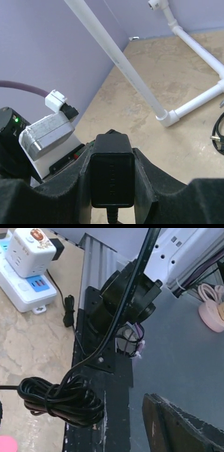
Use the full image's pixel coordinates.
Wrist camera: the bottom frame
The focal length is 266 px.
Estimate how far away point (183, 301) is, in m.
0.781
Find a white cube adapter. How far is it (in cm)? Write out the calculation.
Position in the image: (30, 250)
Edge pixels: (12, 233), (45, 269)
Apparent size = √((45 − 12)² + (269 − 233)²) = 49 px
Physical size ≈ 7.8 cm
Depth = focal length × physical size ÷ apparent size = 266 × 7.8 ÷ 49 = 42.3 cm
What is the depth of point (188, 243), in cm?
40.5
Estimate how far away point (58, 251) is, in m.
0.476
